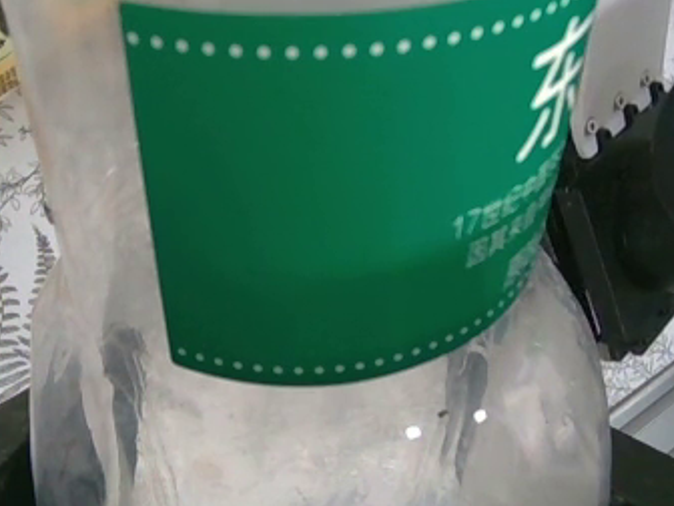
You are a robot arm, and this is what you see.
- the spot at (267,354) ↔ the spot at (574,266) distance (cm): 23
- proximity winner the spot at (15,312) vs the spot at (261,247): spot at (261,247)
- the spot at (574,266) camera depth (cm): 29
